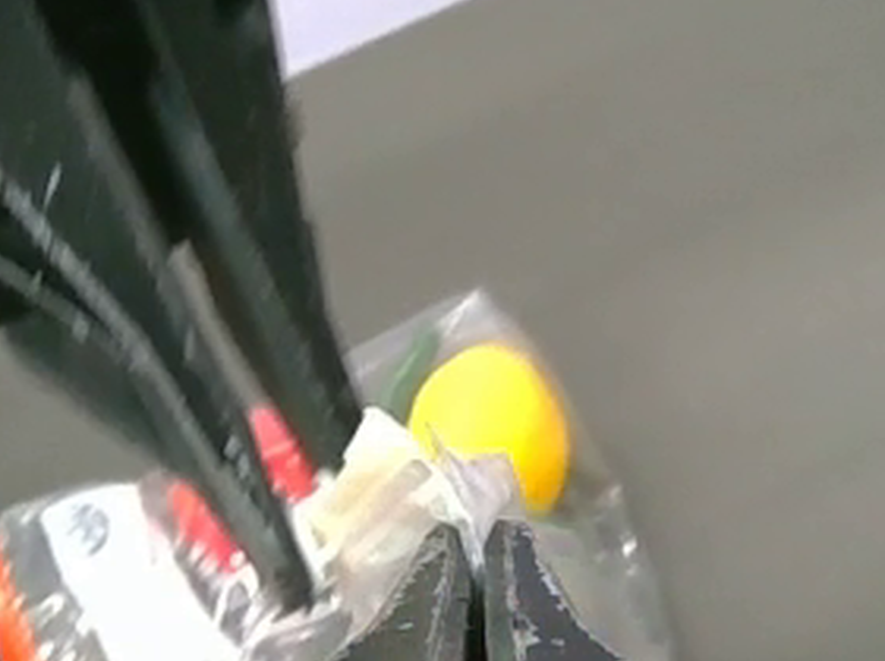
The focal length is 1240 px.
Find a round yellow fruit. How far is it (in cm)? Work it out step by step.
Position in the image: (489, 401)
Edges: (429, 374), (567, 456)
Apparent span = √((567 − 429)² + (456 − 374)²) = 161 px
Real span ≈ 6.6 cm
Distance = focal length × real span ÷ apparent span = 1240 × 6.6 ÷ 161 = 50.8 cm
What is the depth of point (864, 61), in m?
0.664
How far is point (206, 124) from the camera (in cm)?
17.0
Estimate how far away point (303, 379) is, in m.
0.177
